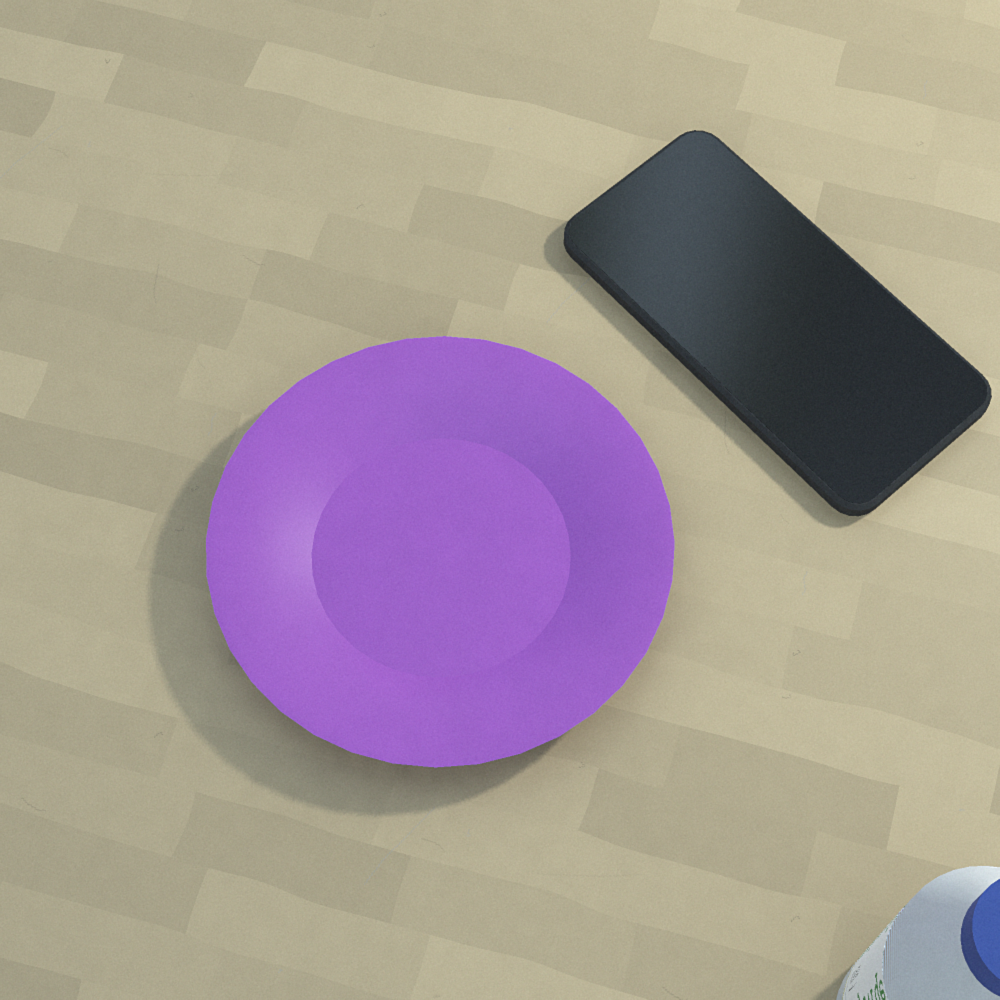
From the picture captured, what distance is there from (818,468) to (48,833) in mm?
288

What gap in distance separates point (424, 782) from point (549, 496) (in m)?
0.110

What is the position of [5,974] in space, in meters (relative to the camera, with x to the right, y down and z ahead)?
(-0.156, 0.149, 0.606)

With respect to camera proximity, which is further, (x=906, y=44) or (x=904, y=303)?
(x=906, y=44)

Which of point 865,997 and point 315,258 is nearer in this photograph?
point 865,997

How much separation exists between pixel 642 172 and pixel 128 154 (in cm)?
19.6

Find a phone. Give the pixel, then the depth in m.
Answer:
(778,321), 0.697 m

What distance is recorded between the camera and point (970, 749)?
639 millimetres

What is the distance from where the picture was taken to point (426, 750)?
62.1 centimetres

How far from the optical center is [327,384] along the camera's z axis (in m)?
0.677

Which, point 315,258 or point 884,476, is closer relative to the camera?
point 884,476

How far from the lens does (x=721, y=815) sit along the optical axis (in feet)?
2.063

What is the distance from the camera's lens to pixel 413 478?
0.674m

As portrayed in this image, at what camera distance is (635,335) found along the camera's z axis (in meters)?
0.703

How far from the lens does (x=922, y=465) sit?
67.6 cm

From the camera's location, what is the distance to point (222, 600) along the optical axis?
642 mm

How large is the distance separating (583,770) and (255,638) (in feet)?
0.384

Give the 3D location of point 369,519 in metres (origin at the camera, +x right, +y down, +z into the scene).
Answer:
(-0.045, 0.007, 0.668)
